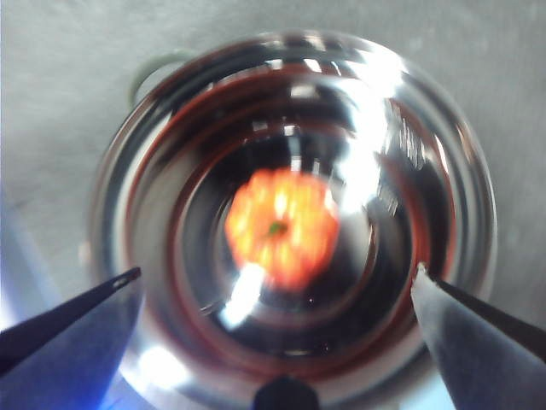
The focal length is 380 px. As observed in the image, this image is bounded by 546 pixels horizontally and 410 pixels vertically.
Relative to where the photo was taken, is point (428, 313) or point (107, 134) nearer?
point (428, 313)

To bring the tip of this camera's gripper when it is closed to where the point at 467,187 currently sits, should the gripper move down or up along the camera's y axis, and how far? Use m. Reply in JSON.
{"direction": "up", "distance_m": 0.035}

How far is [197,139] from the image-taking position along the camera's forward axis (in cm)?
28.3

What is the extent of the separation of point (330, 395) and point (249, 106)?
0.645 feet

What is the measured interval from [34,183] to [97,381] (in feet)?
1.24

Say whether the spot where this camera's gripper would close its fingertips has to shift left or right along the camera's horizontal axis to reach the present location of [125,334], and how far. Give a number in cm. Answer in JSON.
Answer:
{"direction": "left", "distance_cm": 3.9}

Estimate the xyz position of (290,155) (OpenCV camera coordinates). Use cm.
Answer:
(0.9, -3.9, 31.5)

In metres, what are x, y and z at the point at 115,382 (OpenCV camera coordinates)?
(-0.040, 0.044, 0.095)

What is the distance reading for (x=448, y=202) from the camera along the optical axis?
22.8 cm

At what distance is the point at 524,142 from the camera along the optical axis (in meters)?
0.35

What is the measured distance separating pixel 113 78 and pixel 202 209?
0.23m

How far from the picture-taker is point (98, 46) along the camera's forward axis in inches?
17.58

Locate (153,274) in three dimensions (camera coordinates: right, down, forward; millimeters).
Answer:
(-90, 51, 275)

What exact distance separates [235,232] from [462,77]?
28.3cm

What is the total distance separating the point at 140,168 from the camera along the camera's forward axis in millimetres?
257

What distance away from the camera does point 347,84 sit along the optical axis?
0.828 feet

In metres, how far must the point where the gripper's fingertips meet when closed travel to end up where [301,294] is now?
0.16

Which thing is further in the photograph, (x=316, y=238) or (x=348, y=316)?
(x=348, y=316)

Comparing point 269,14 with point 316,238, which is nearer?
point 316,238

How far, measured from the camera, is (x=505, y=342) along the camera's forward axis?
78 millimetres

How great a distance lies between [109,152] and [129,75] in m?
0.21

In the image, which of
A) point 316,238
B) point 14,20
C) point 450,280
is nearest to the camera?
point 450,280

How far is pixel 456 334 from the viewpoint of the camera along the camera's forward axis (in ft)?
0.30

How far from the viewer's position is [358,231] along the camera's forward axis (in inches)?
11.99

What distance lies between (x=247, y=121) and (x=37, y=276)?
252 mm

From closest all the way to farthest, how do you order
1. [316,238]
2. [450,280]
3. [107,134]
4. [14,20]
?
[450,280] → [316,238] → [107,134] → [14,20]

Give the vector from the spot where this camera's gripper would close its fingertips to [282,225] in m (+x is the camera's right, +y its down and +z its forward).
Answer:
(0.002, -0.012, 0.113)
